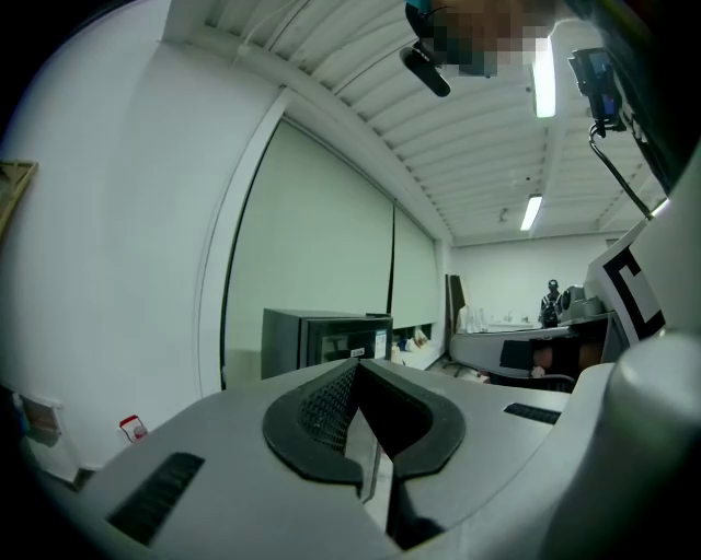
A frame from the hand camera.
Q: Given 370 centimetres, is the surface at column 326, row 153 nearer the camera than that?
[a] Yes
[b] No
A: a
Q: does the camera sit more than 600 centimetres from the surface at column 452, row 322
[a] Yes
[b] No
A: b
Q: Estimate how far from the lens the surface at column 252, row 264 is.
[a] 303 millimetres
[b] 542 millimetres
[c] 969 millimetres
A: c
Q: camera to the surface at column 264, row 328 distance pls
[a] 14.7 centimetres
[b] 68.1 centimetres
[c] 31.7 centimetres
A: b
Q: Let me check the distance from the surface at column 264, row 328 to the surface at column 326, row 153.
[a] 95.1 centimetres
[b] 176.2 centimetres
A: b
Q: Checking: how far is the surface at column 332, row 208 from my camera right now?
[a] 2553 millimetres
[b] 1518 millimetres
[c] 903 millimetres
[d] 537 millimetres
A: b
